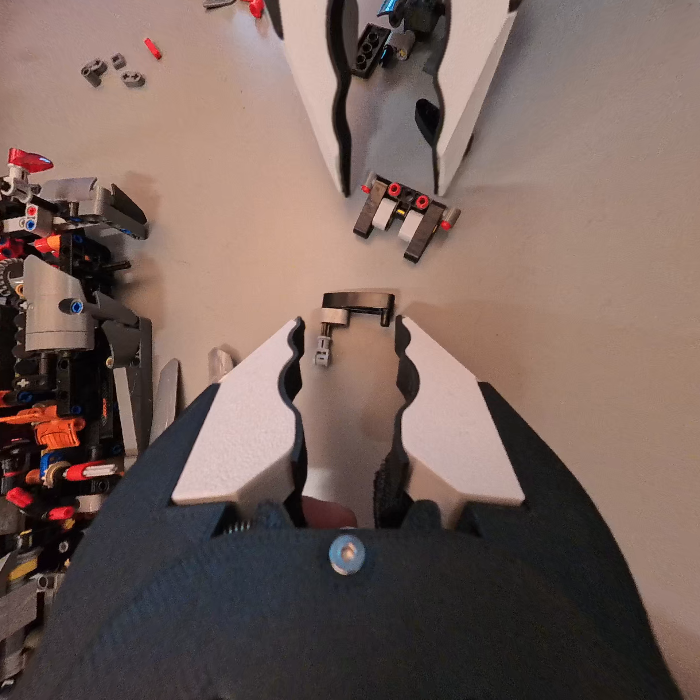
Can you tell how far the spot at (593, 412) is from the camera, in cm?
14.1 cm.
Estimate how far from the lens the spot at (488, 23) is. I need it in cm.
9.8 cm.
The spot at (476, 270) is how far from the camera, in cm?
15.7 cm.
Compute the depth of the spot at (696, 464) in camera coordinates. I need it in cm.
13.3 cm.
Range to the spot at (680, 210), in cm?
14.6 cm.
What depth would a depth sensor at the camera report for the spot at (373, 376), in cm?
15.8 cm.
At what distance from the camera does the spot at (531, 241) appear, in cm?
15.5 cm.
